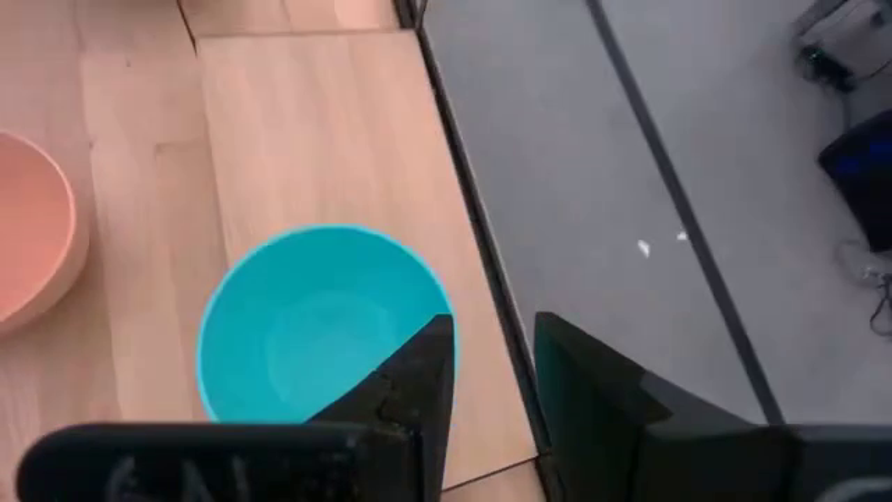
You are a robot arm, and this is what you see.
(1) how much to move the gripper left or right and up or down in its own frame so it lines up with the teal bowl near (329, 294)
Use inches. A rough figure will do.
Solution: left: 4 in; down: 3 in
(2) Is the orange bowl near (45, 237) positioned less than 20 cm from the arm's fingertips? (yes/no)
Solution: no
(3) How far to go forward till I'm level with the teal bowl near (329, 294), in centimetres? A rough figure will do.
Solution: 19 cm
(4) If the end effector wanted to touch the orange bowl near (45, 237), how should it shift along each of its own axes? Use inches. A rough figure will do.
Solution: left: 13 in; down: 2 in; forward: 9 in
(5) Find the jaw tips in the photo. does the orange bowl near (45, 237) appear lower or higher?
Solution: higher
